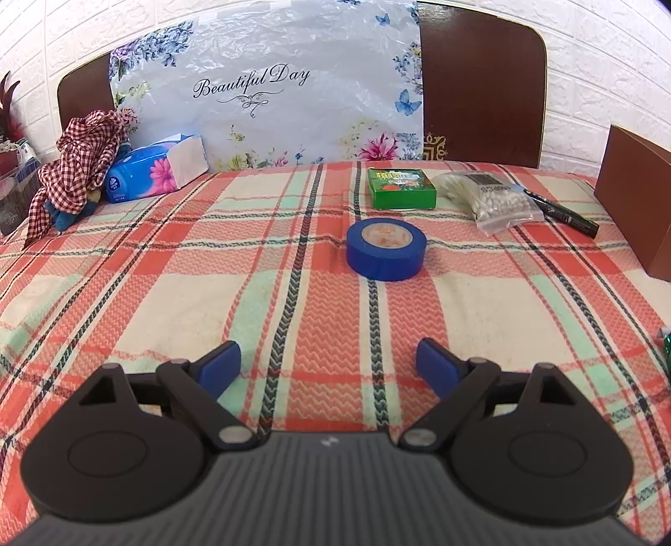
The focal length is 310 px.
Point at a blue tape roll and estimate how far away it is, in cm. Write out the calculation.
Location: (386, 249)
Endpoints: (346, 244), (425, 254)
Span in the image = √((425 - 346)² + (254 - 244)²) = 80 px
True span ≈ 5.2 cm
Depth = focal length × true span / span in the image = 310 × 5.2 / 80 = 20.1 cm
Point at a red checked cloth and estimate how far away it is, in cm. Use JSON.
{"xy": [78, 162], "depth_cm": 29.5}
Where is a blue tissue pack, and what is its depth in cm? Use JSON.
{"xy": [157, 170], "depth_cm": 34.3}
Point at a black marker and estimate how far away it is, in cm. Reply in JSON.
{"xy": [562, 212], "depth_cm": 24.9}
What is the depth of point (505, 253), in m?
0.22
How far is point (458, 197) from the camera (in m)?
0.28
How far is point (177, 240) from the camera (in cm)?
25.6
